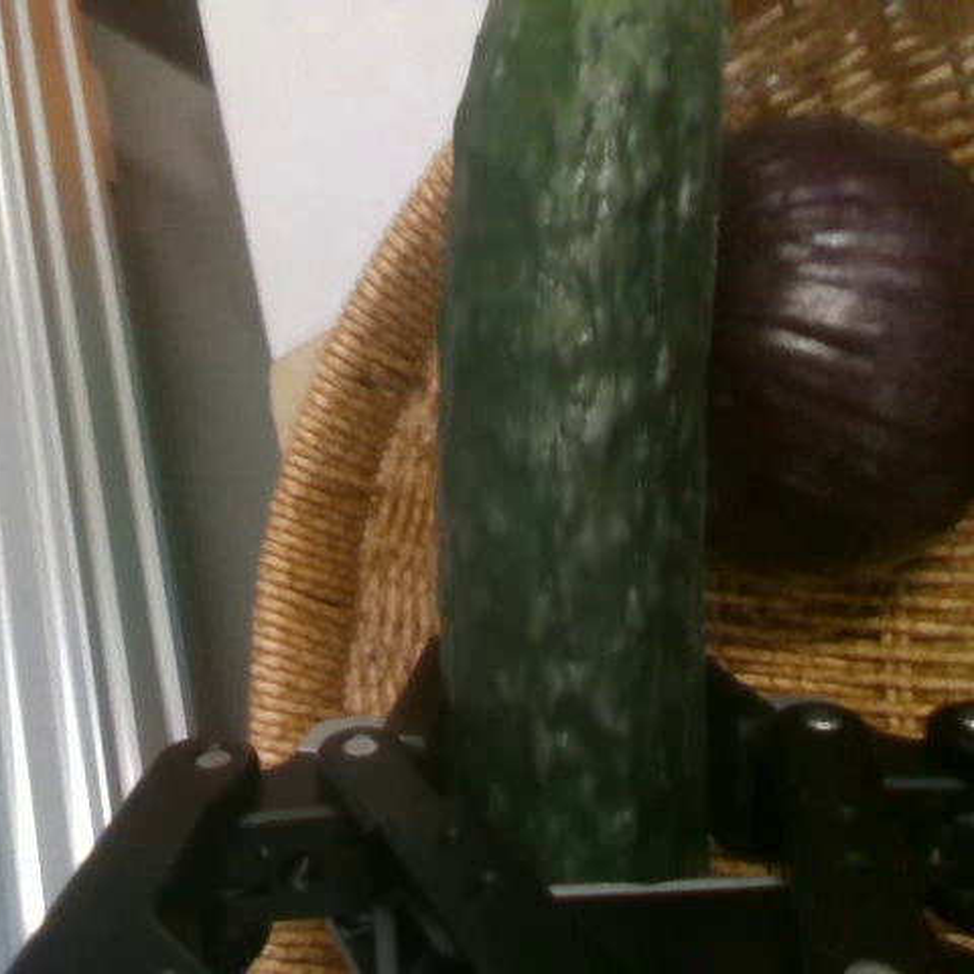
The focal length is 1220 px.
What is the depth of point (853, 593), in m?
0.247
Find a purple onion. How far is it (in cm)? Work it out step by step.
Pixel: (843, 335)
Endpoints: (842, 118), (842, 561)
Span in pixels = 561 − 118 = 443 px
Real span ≈ 7.5 cm
Depth = focal length × real span / span in pixels = 1220 × 7.5 / 443 = 20.7 cm
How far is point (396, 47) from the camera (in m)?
0.327
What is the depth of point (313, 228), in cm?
33.6
